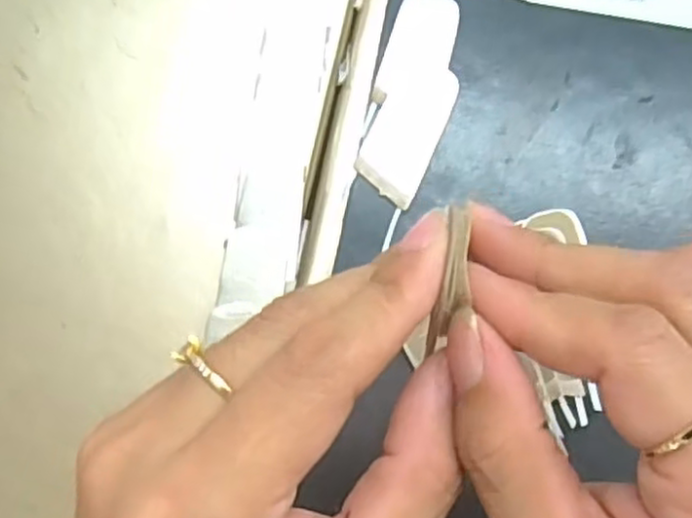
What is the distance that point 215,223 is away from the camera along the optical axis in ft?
1.201

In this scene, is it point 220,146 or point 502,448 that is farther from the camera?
point 220,146

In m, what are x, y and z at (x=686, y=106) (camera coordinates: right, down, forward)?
(0.167, -0.075, 0.345)

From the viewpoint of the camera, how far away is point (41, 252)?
0.366 metres

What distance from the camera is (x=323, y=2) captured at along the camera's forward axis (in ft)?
1.258

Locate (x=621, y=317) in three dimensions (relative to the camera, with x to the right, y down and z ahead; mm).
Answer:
(52, 11, 134)

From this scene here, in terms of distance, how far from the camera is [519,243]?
156mm

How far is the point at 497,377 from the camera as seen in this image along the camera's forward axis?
14.6 cm

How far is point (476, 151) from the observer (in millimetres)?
348

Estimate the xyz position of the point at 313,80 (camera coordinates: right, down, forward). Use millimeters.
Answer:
(-17, -92, 375)

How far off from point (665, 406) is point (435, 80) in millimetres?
253

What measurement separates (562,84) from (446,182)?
7.6 centimetres

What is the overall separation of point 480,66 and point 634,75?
0.076 m

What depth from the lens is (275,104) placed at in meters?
0.374

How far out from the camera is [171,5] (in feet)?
1.257

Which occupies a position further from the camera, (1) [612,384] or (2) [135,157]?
(2) [135,157]

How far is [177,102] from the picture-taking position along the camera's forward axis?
1.233ft

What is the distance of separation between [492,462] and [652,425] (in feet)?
0.107

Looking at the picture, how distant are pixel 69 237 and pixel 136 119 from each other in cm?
6.7

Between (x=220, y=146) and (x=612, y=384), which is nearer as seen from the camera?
(x=612, y=384)

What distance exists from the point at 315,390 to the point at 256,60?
27.8 centimetres
